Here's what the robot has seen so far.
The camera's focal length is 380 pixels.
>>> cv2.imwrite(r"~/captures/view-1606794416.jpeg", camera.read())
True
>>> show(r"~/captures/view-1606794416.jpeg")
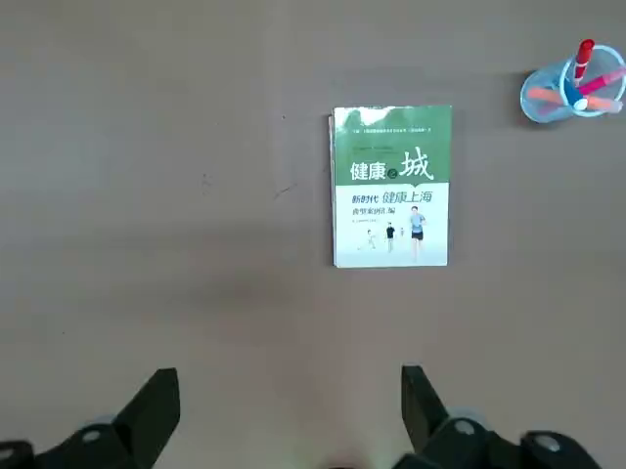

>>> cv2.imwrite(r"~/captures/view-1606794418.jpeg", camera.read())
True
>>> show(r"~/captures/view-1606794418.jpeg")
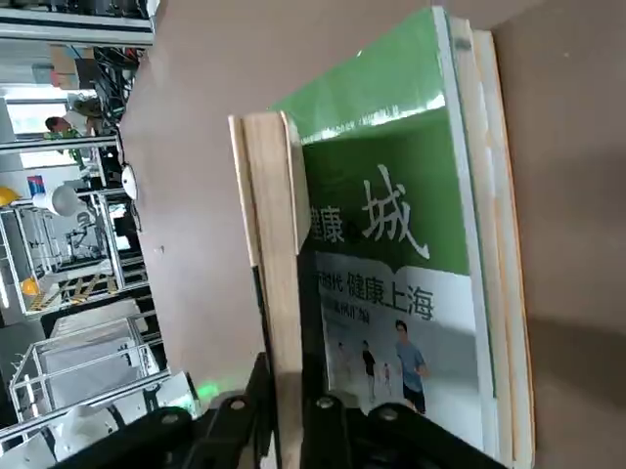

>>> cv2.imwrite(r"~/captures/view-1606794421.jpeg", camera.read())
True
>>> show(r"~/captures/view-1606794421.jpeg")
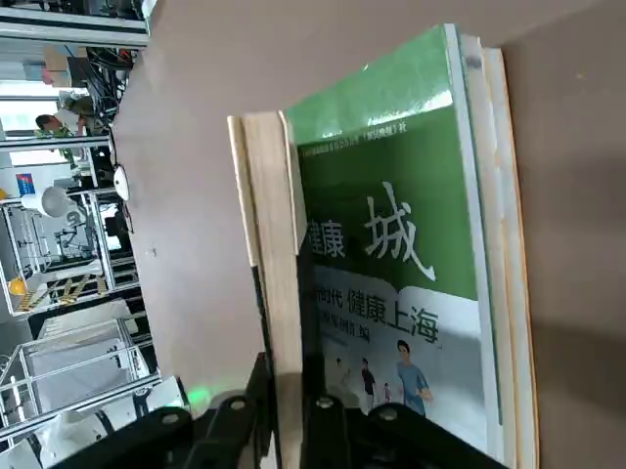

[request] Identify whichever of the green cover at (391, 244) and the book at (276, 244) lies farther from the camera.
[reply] The green cover is the farther one.
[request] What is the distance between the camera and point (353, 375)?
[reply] I'd say 26.2 centimeters.
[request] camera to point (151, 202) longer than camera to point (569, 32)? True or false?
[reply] true
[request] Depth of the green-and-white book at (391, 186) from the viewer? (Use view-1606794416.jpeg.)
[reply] Its depth is about 57.1 centimeters.
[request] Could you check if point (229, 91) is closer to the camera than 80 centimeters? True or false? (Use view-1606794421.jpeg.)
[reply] true
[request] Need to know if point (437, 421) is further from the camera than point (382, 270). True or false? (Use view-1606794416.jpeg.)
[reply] false
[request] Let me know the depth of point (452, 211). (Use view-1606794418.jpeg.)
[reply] Estimated at 16.7 centimeters.
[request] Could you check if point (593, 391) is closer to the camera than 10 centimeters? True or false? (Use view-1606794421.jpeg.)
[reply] false
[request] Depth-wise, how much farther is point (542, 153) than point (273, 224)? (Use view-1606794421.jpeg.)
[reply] Point (542, 153) is farther by 4.9 centimeters.
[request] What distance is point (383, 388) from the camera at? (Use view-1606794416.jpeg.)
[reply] It's roughly 67.1 centimeters from the lens.
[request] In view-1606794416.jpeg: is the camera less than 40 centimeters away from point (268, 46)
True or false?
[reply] false
